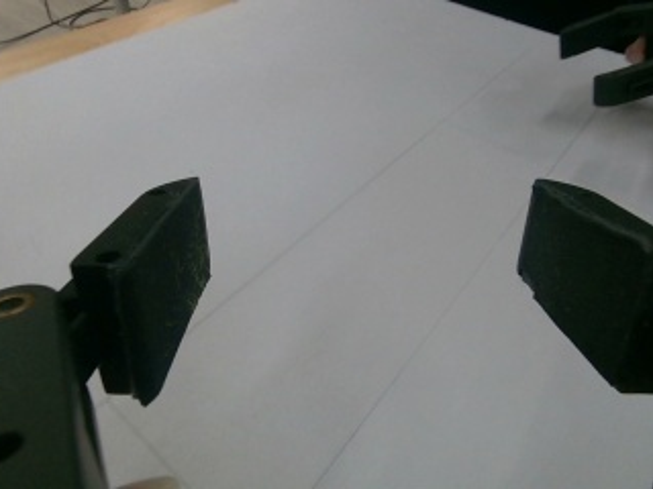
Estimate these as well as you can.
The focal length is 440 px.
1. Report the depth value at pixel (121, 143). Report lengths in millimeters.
It's roughly 314 mm from the lens.
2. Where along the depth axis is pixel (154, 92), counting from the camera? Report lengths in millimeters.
Looks like 362 mm.
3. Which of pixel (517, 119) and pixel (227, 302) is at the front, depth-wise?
That would be pixel (227, 302).
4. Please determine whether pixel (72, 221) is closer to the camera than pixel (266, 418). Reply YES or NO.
NO
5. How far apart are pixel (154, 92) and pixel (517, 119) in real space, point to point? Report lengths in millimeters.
303 mm
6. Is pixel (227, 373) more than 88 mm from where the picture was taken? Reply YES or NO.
YES
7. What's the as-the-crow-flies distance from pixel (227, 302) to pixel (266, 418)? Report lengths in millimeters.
~65 mm
